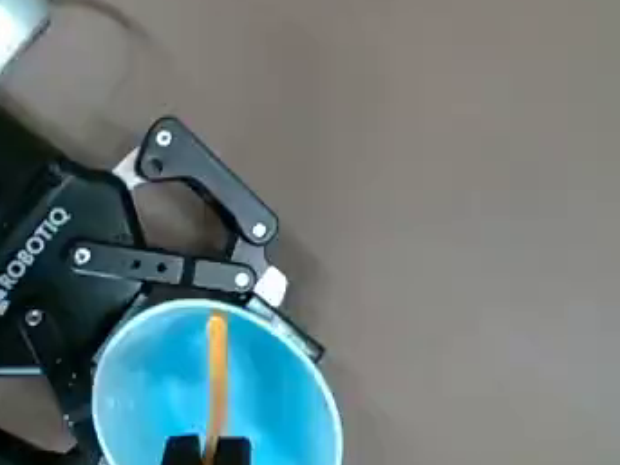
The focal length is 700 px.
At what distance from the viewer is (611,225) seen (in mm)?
319

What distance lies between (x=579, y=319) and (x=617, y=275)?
2.6 cm

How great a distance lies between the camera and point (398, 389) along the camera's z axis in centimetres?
30.9

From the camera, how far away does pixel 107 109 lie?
0.999ft

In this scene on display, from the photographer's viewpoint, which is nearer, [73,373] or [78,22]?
[73,373]

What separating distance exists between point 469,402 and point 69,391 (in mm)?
171

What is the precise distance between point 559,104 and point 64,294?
22.7cm

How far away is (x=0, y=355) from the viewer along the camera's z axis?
0.223 meters

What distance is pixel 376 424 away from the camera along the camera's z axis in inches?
12.11

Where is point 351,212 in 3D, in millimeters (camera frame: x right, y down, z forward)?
(18, -9, 311)

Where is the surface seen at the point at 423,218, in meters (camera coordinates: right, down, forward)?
(0.049, -0.006, 0.313)

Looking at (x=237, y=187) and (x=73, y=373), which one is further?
(x=237, y=187)

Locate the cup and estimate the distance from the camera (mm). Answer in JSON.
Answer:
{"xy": [159, 386], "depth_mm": 257}

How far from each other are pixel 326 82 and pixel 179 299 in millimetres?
132

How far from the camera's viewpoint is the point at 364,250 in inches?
12.23

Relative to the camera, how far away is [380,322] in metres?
0.310

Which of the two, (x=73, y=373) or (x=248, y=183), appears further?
(x=248, y=183)

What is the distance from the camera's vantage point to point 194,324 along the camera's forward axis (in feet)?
0.801

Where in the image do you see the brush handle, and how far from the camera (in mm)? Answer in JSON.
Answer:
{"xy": [217, 373], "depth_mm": 162}
